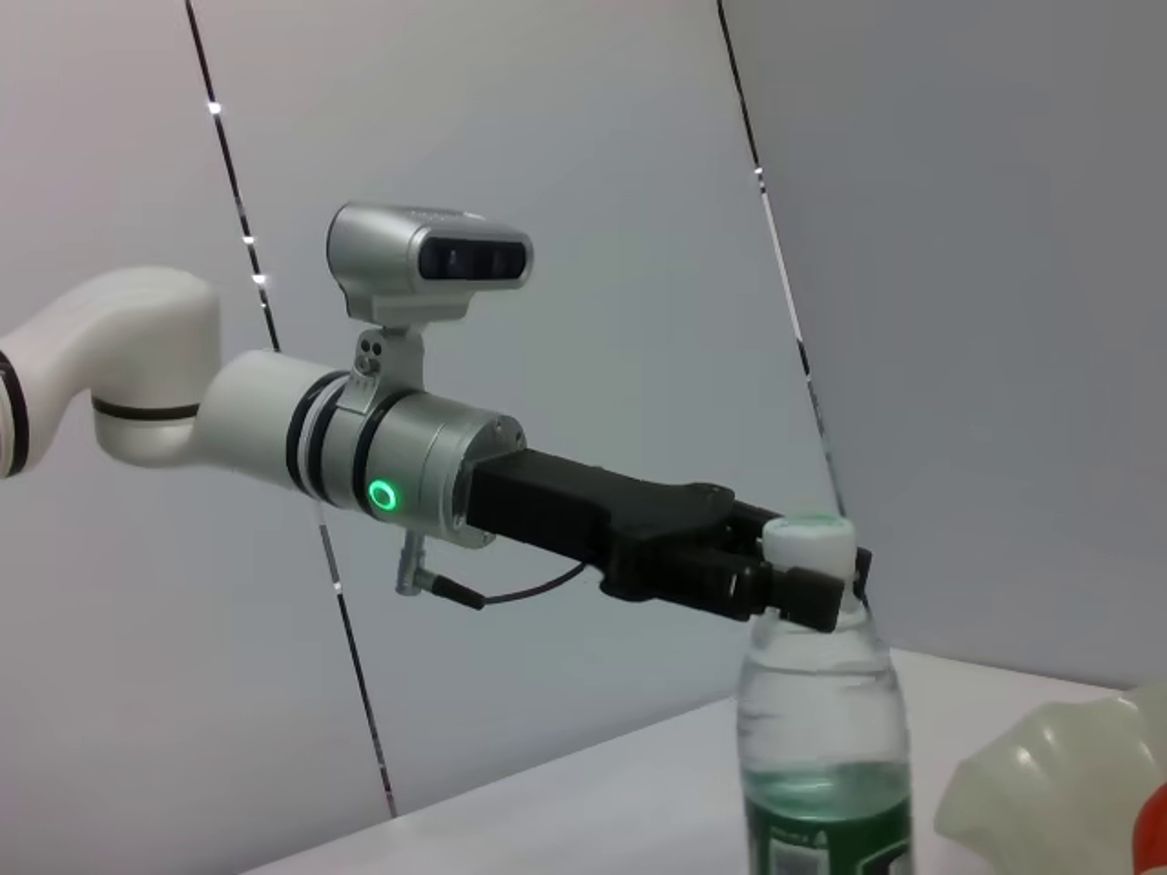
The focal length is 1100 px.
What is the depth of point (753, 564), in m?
0.40
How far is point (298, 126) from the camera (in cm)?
81.1
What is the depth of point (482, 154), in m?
0.85
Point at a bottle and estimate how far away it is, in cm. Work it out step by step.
Pixel: (821, 702)
Edge pixels: (739, 700), (899, 694)
Size in pixels = √((899 - 739)² + (700 - 694)²) = 160 px
Actual size ≈ 5.8 cm
Depth = focal length × actual size / size in pixels = 1100 × 5.8 / 160 = 39.9 cm
